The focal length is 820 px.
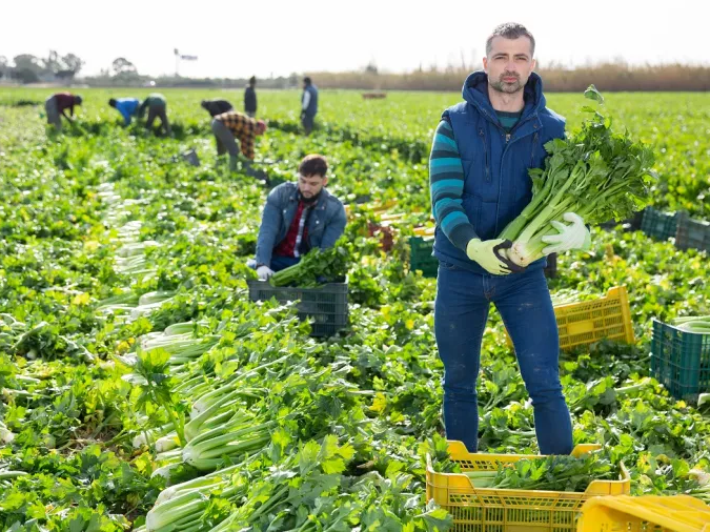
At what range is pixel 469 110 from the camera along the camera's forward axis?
3456mm

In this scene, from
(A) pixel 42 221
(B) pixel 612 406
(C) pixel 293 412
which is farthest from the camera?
(A) pixel 42 221

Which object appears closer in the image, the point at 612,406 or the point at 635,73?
the point at 612,406

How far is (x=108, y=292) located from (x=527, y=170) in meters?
4.46

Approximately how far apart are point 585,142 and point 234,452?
2025 millimetres

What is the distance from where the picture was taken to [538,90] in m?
3.43

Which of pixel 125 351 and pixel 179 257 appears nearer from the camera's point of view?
pixel 125 351

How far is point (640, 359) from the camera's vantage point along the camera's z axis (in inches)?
223

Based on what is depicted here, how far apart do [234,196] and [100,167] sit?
365cm

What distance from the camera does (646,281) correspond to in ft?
23.9

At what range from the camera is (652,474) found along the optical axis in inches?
147

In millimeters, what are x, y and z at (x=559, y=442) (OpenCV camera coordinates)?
(841, 726, 3381)

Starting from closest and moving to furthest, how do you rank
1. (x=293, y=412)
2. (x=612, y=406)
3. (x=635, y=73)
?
(x=293, y=412)
(x=612, y=406)
(x=635, y=73)

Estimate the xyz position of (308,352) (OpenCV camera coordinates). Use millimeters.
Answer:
(-259, 487, 4621)

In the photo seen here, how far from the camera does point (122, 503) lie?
370 cm

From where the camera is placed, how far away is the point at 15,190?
11.3m

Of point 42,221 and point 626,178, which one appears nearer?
point 626,178

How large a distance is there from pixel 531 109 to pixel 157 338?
120 inches

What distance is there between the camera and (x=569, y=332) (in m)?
5.72

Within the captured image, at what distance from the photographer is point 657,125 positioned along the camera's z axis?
75.8 ft

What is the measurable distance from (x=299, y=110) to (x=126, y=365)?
1149 inches

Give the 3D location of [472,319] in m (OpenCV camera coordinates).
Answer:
(0.51, 0.23, 3.57)

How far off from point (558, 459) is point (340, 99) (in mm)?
44829
